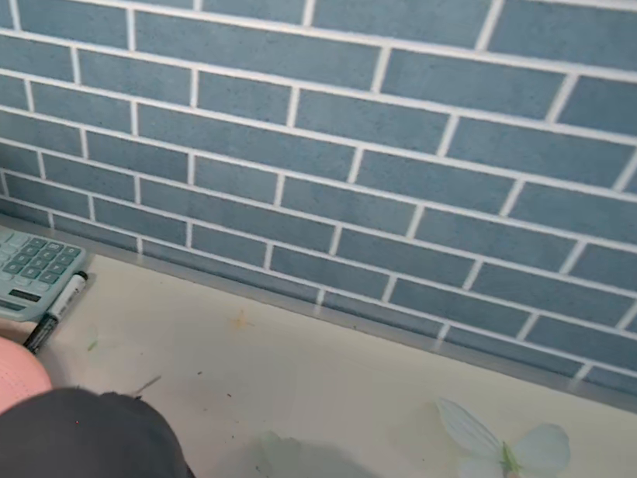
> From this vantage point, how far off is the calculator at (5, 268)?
Approximately 49.0 centimeters.
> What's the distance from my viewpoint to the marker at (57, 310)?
Maybe 47.7 centimeters.
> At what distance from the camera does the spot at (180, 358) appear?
Depth: 49.6 centimeters.
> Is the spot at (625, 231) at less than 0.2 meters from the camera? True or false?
false
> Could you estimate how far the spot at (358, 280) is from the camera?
Close to 58.9 centimeters.
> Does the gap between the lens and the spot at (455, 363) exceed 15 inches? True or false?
true
